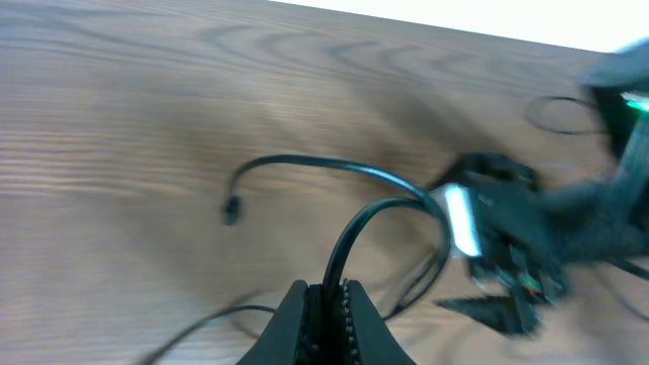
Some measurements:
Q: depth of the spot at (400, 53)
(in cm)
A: The depth is 59.1 centimeters.
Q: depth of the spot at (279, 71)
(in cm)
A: The depth is 50.0 centimeters.
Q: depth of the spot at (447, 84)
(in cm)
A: The depth is 59.2 centimeters.
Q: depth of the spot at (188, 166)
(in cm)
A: The depth is 40.4 centimeters.
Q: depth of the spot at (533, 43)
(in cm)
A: The depth is 72.6 centimeters.
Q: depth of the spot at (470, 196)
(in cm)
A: The depth is 19.8 centimeters.
